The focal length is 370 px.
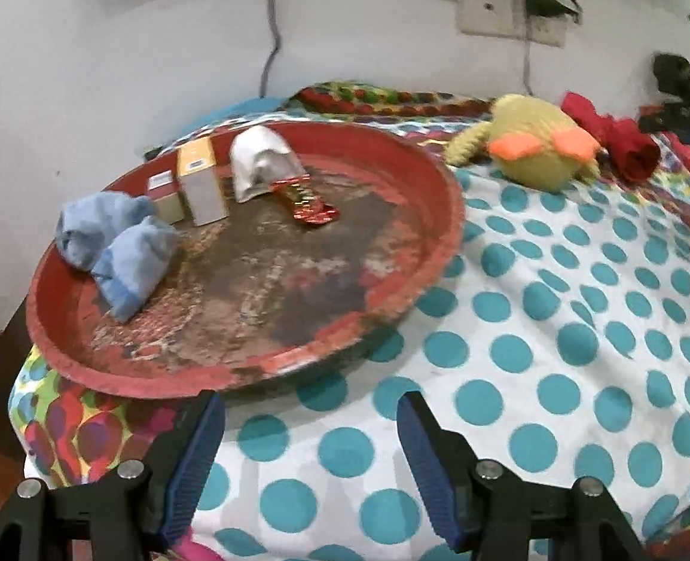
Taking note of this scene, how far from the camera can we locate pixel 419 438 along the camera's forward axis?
9.6cm

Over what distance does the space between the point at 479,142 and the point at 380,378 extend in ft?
0.857

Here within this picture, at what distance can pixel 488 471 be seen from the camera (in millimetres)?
72

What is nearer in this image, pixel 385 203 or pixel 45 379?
pixel 45 379

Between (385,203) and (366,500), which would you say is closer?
(366,500)

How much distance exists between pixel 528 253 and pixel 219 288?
0.680 feet

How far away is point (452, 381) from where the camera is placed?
0.555 ft

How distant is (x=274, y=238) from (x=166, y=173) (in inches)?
6.03

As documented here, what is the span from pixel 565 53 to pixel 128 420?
0.670 m

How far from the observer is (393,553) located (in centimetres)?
11.5

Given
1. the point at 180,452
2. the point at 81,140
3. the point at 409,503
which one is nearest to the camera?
the point at 180,452

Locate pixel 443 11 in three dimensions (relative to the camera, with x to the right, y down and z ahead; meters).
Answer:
(0.145, -0.369, 0.392)

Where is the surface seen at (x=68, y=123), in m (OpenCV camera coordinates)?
(-0.489, -0.296, 0.479)

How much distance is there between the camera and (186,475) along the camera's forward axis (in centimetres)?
7.2

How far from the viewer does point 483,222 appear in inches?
10.09

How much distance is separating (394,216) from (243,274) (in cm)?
12.1

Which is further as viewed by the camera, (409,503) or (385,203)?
(385,203)

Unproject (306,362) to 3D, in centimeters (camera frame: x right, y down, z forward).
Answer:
(-1.5, 3.1, 13.7)

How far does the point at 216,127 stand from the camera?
1.394 feet

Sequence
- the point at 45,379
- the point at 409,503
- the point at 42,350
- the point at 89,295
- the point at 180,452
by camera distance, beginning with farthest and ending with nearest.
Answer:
1. the point at 89,295
2. the point at 45,379
3. the point at 42,350
4. the point at 409,503
5. the point at 180,452

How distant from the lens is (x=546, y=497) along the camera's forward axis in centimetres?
6.5

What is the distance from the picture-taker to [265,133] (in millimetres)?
307

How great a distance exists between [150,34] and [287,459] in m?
0.579
